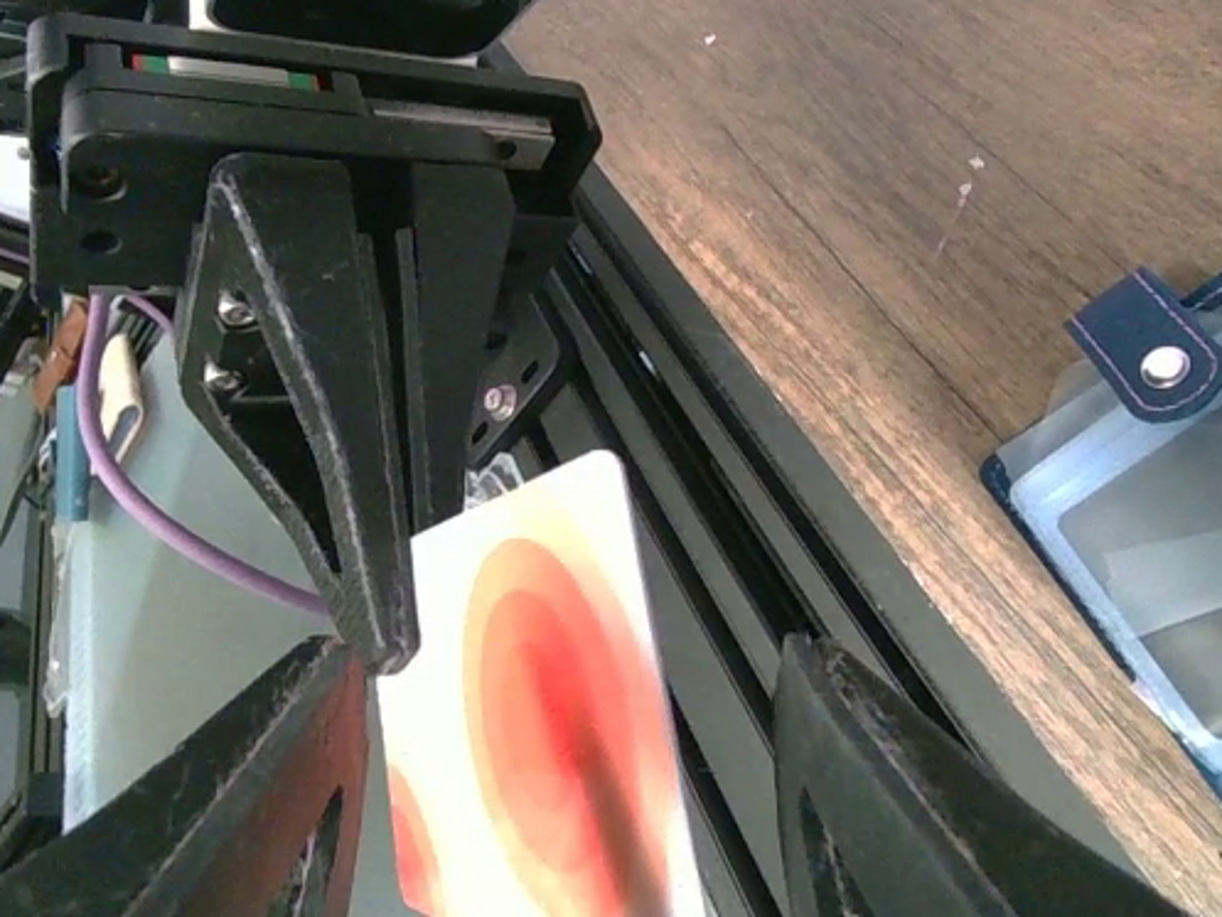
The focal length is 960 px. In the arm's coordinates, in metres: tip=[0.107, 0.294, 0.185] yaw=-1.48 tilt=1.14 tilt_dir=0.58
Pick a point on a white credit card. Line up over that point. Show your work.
White credit card: pixel (529, 738)
Going straight down, the gripper lands at: (596, 696)
Gap right in the image ~ -0.016 m
Gap up in the image ~ -0.003 m
Image right, in the arm's axes = (cos(yaw), sin(yaw)) = (cos(-1.48), sin(-1.48)) = (0.091, -0.996)
Image up, in the arm's axes = (-sin(yaw), cos(yaw)) = (0.996, 0.091)
Move = gap right * image right + gap up * image up = -0.016 * (0.091, -0.996) + (-0.003) * (0.996, 0.091) = (-0.004, 0.016) m
Goal = tip + move = (0.107, 0.294) + (-0.004, 0.016) = (0.103, 0.310) m
Distance to move = sqrt((-0.004)**2 + 0.016**2) = 0.016 m
Lined up already (within 0.02 m)? 0.016 < 0.02, so yes
